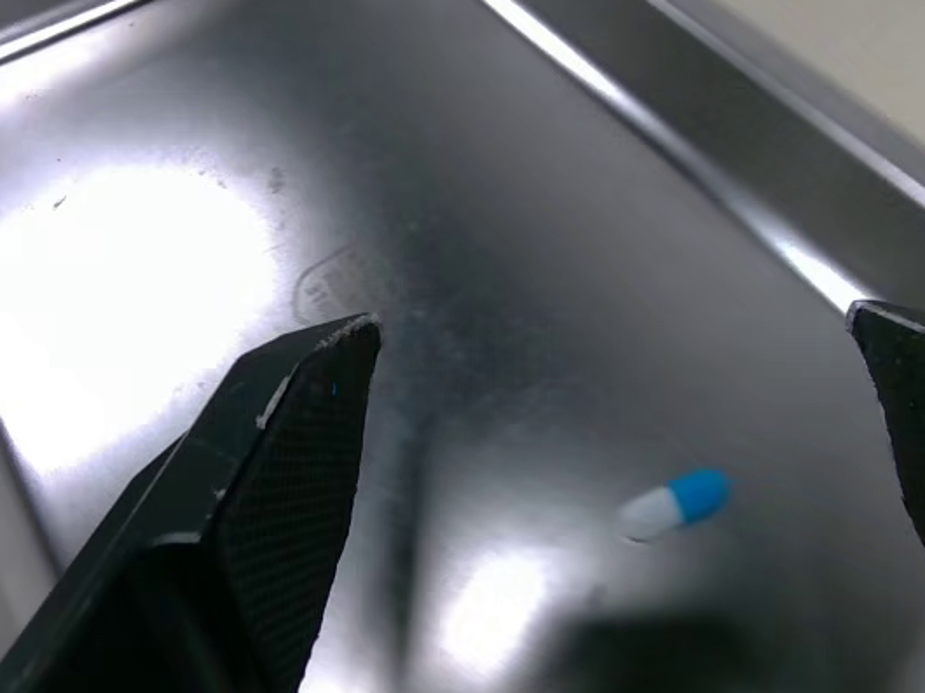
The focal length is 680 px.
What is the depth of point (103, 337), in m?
0.139
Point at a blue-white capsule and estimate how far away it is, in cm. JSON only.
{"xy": [697, 494], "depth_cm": 12.1}
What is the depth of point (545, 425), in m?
0.129
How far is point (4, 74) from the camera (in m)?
0.186
